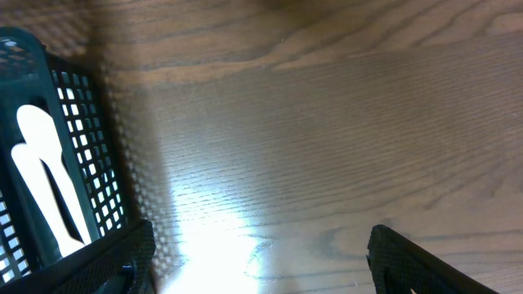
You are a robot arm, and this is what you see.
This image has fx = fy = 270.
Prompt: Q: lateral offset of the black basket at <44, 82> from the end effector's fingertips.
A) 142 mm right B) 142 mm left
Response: B) 142 mm left

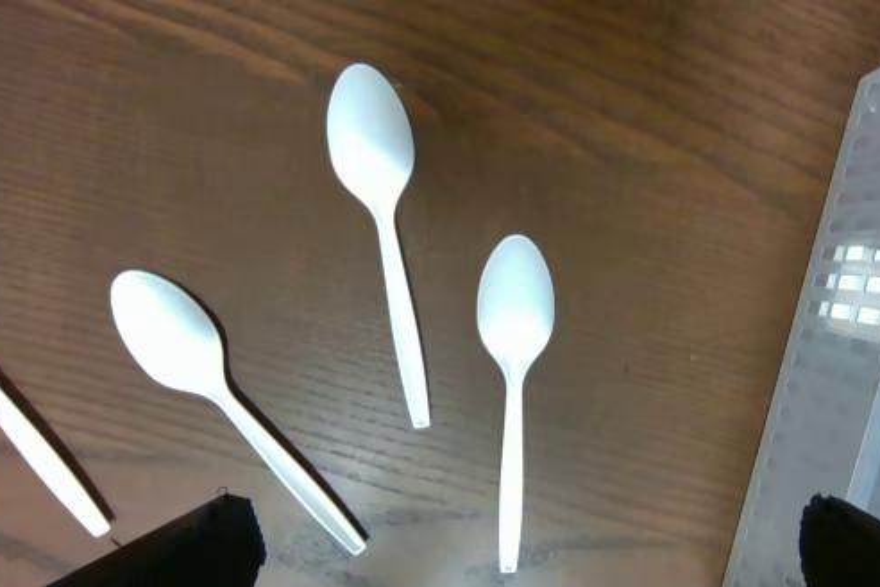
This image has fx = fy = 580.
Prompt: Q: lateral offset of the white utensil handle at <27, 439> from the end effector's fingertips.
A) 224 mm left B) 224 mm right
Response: A) 224 mm left

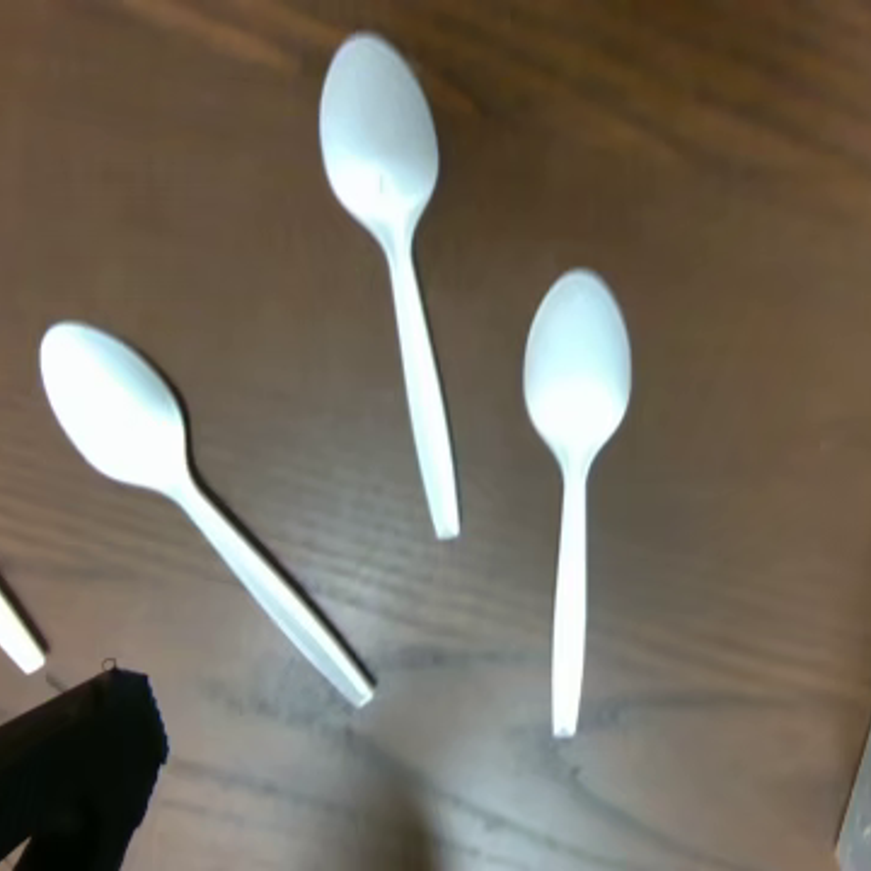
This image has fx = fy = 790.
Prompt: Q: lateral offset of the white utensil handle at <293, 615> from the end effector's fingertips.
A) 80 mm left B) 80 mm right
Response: A) 80 mm left

